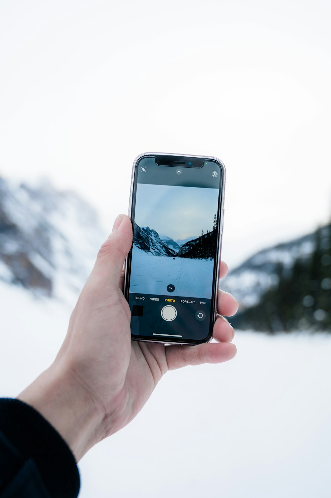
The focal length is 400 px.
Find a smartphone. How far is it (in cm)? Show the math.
Pixel: (175, 247)
Edges: (169, 342), (178, 154)
Apparent size = √((178 - 169)² + (342 - 154)²) = 188 px
True size ≈ 14.4 cm
Distance = focal length · true size / apparent size = 400 · 14.4 / 188 = 30.6 cm
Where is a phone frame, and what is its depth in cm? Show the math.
Pixel: (219, 242)
Edges: (181, 154), (187, 343)
Apparent size = √((187 - 181)² + (343 - 154)²) = 189 px
True size ≈ 14.5 cm
Distance = focal length · true size / apparent size = 400 · 14.5 / 189 = 30.7 cm
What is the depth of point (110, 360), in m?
0.266
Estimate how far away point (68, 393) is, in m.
0.247
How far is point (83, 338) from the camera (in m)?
0.265
